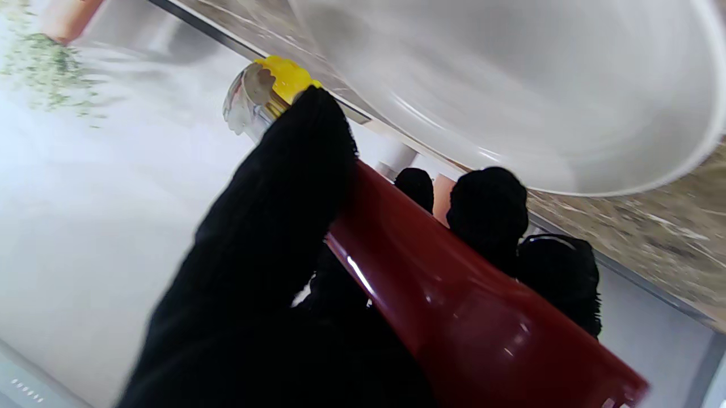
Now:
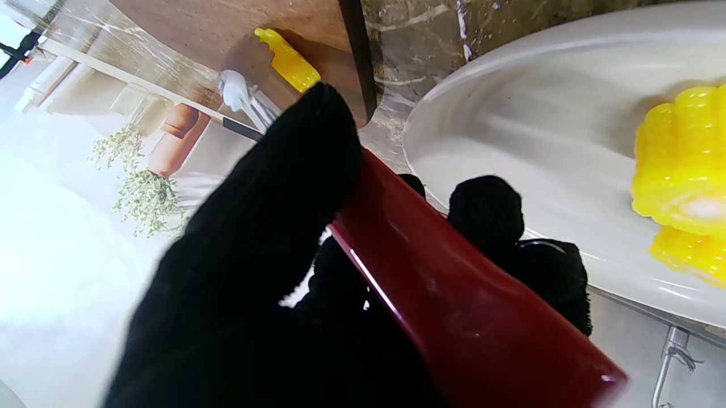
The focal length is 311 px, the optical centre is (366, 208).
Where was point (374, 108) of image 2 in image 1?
out of view
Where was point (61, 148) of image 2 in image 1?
out of view
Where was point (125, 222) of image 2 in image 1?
[17, 91]
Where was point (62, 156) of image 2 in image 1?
out of view
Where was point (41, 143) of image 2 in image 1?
out of view
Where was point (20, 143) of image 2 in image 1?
out of view
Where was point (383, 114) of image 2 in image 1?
out of view
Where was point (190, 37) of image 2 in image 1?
out of view
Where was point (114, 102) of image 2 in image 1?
out of view
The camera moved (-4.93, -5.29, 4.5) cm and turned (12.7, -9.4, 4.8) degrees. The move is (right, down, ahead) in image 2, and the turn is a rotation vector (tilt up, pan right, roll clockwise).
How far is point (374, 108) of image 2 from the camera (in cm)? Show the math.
In image 1: out of view, so can't triangulate
Depth by eye ~ 23.4 cm
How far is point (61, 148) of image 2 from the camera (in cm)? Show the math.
In image 1: out of view, so can't triangulate
Depth by eye ~ 67.7 cm
